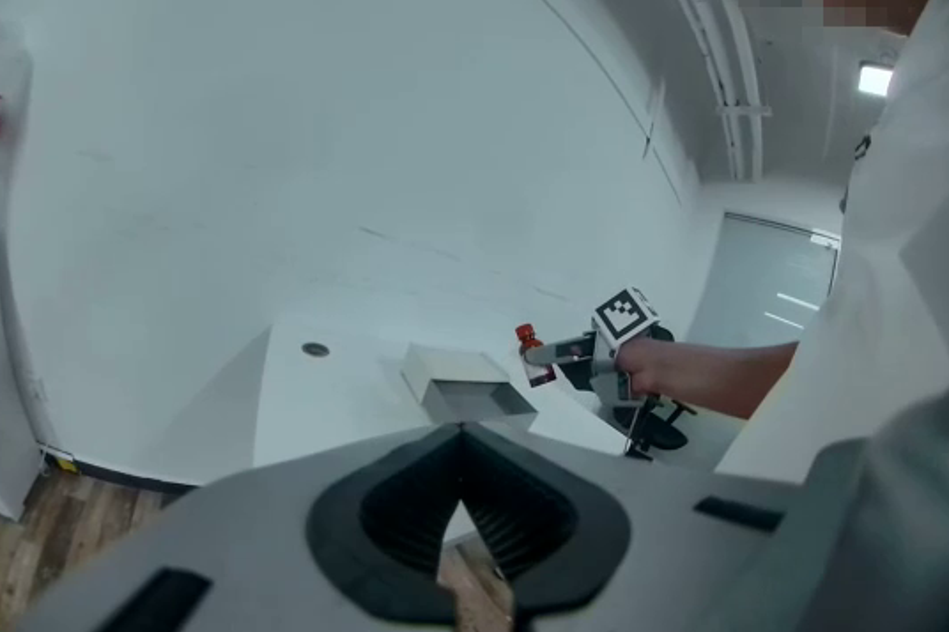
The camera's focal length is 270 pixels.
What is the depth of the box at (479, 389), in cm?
61.5
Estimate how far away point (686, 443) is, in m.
1.422
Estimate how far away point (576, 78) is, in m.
0.812
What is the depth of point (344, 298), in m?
0.671
